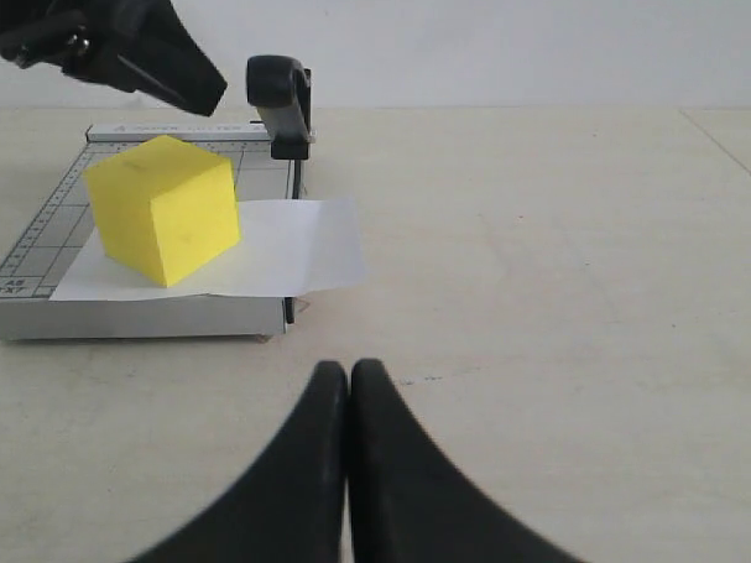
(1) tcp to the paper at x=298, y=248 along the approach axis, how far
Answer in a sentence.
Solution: Counting only the direction the gripper points, the paper at x=298, y=248 is ahead of the jaw tips by 26.9 centimeters.
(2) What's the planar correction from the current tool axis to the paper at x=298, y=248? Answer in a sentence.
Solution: The in-plane displacement from the gripper axis to the paper at x=298, y=248 amounts to 3.0 centimeters to the left and 6.9 centimeters down.
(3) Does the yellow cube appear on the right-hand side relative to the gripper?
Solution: No
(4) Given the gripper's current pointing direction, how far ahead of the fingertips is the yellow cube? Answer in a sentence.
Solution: In the gripper's forward direction, the gap from the tips to the yellow cube measures 22.3 centimeters.
